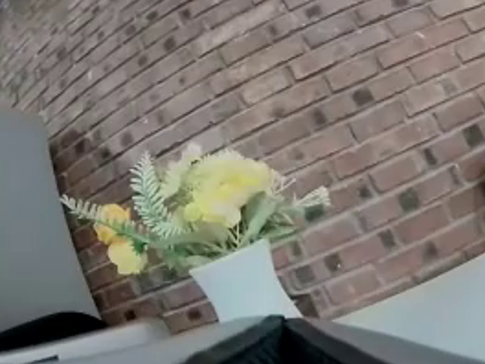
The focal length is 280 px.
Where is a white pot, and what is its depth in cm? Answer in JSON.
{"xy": [243, 285], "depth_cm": 22.8}
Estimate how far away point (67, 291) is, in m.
0.534
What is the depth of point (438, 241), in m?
0.533
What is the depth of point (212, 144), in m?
0.626
